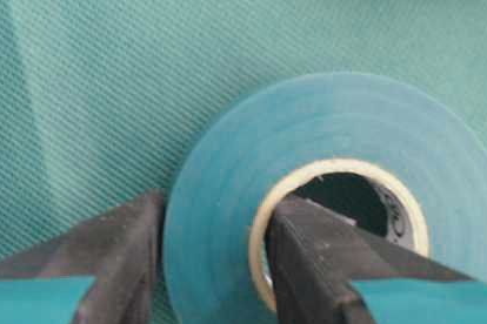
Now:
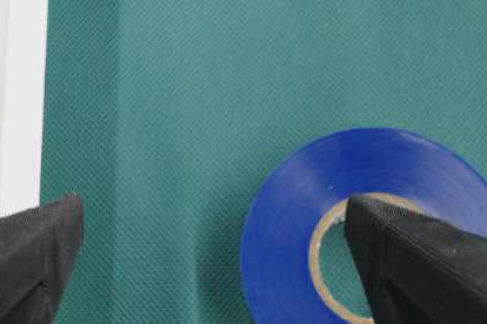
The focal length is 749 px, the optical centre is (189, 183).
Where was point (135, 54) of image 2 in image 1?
out of view
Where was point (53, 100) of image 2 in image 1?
out of view
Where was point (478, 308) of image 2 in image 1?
on the gripper
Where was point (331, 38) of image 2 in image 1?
out of view
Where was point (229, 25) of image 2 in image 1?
out of view
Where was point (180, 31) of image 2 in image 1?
out of view
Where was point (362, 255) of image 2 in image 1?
on the gripper
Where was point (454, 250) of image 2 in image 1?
on the gripper
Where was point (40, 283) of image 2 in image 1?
on the gripper
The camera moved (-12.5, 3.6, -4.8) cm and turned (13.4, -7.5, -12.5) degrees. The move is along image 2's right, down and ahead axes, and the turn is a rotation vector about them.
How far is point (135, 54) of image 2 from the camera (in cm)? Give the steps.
Same point in image 1: out of view, so can't triangulate
Depth ≈ 24.1 cm
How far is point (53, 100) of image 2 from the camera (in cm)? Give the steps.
Same point in image 1: out of view, so can't triangulate
Depth ≈ 23.9 cm
